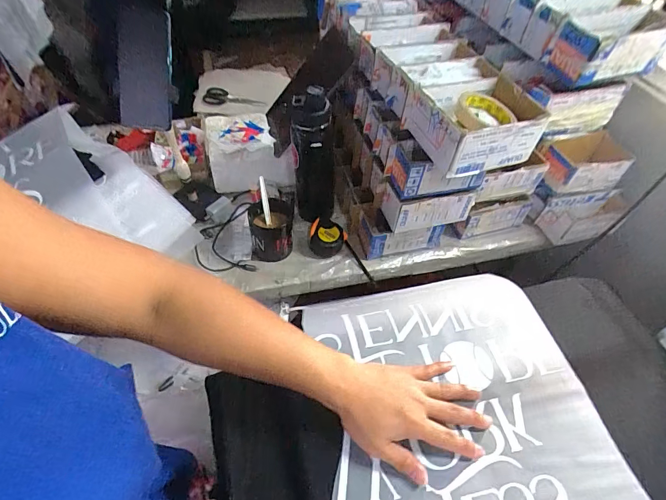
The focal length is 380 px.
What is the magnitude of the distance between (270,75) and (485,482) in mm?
1280

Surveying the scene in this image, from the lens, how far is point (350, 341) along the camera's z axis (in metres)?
0.493

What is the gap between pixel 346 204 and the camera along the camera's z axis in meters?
0.804

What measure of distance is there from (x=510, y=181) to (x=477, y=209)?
0.082m

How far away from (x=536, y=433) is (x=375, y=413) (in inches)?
7.78

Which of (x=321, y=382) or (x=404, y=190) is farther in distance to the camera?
(x=404, y=190)

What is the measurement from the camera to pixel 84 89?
2055mm

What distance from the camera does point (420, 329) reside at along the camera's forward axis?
20.02 inches

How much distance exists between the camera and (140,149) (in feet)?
3.038

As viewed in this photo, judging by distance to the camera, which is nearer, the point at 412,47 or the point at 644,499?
the point at 644,499

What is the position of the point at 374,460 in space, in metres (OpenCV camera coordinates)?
(0.045, 0.225, 0.401)

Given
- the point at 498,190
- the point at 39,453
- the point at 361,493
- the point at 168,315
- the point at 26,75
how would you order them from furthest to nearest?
1. the point at 26,75
2. the point at 498,190
3. the point at 361,493
4. the point at 168,315
5. the point at 39,453

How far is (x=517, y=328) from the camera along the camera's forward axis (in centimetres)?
51.2

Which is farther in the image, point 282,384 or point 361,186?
point 361,186

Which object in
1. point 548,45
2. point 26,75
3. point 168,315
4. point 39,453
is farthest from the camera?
point 26,75

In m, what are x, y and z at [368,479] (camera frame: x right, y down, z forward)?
(0.037, 0.238, 0.390)

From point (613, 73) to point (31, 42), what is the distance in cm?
198.5

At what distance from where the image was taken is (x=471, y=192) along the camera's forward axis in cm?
66.7

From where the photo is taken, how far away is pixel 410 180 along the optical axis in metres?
0.607

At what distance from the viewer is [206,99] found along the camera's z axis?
1.106m

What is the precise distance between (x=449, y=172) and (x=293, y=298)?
0.381 meters

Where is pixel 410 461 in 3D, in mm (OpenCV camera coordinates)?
(81, 221, 391)

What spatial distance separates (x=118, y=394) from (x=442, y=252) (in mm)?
642
